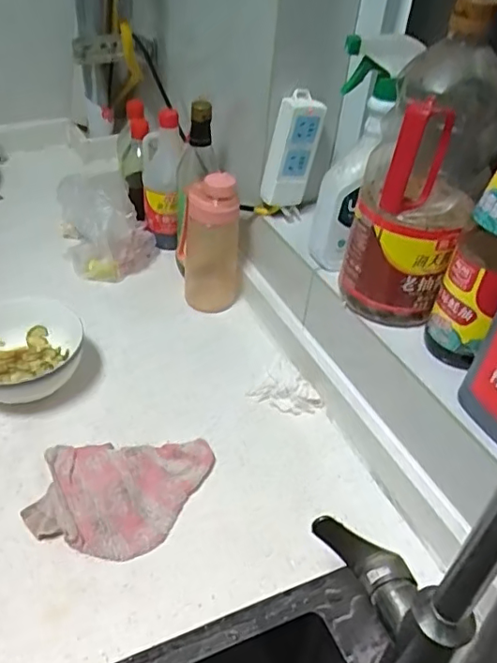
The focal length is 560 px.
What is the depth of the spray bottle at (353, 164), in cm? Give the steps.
Edge pixels: (402, 33), (313, 260)
Actual size ≈ 25.9 cm
Apparent size = √((402 - 313)² + (260 - 33)²) = 244 px
Distance from the camera = focal length × actual size / apparent size = 560 × 25.9 / 244 = 59.4 cm
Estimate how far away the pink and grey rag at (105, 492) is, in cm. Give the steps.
Edge pixels: (21, 515), (214, 455)
Actual size ≈ 20.5 cm
Apparent size = √((214 - 21)² + (515 - 455)²) = 202 px
Distance from the camera = focal length × actual size / apparent size = 560 × 20.5 / 202 = 56.8 cm
